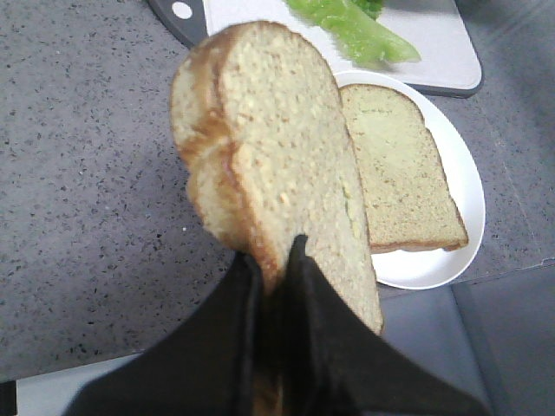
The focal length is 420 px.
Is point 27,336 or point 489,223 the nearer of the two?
point 27,336

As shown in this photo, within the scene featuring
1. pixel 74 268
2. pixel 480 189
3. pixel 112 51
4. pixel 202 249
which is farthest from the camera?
pixel 480 189

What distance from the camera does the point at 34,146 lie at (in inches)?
9.97

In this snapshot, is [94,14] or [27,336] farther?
[94,14]

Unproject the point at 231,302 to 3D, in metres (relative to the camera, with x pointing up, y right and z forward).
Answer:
(-0.024, -0.010, 0.091)

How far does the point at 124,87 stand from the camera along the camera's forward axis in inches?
11.46

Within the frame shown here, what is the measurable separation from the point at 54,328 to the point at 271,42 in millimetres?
188

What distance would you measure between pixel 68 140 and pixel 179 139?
18.1 centimetres

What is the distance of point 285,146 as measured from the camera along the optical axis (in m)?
0.129

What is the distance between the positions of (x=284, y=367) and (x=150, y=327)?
0.158 metres

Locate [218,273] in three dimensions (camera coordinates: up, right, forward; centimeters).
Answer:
(-5.4, -3.8, 27.0)

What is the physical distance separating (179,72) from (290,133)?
3.8 centimetres

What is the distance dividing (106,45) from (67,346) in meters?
0.197

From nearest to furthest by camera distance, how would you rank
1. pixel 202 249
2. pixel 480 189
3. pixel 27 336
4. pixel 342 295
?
pixel 342 295 → pixel 27 336 → pixel 202 249 → pixel 480 189

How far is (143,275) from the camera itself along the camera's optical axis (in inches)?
9.88

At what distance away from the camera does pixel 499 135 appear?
17.39 inches

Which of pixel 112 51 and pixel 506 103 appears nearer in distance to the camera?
pixel 112 51

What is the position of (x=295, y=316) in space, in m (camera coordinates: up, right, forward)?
(-0.030, 0.004, 0.099)

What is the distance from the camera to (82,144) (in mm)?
265

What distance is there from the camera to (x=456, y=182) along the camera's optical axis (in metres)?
0.377

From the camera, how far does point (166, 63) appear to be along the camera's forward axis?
0.312 meters

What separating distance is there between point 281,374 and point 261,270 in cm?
2.6

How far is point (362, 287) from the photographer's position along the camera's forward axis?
16.7 cm
